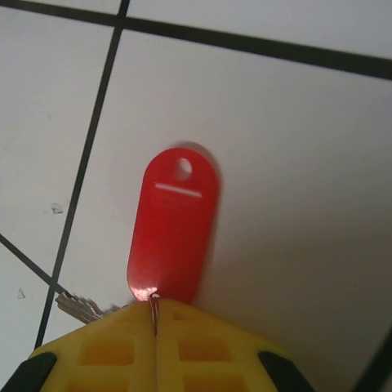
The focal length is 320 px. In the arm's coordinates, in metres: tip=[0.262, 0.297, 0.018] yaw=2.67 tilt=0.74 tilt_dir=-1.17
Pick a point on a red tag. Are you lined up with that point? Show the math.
Red tag: pixel (174, 229)
Spot straight below the gripper: (170, 310)
Gap right in the picture ≈ 0.005 m
Gap up in the picture ≈ 0.026 m
Picture right, in the arm's axes = (cos(yaw), sin(yaw)) = (cos(2.67), sin(2.67)) = (-0.891, 0.454)
Picture up, in the arm's axes = (-sin(yaw), cos(yaw)) = (-0.454, -0.891)
Move = gap right * picture right + gap up * picture up = 0.005 * (-0.891, 0.454) + 0.026 * (-0.454, -0.891) = (-0.016, -0.021) m
New position = tip + move = (0.262, 0.297) + (-0.016, -0.021) = (0.246, 0.276) m
Length of the move = sqrt((-0.016)^2 + (-0.021)^2) = 0.026 m
Lined up (within 0.02 m)? 0.026 >= 0.02, so no
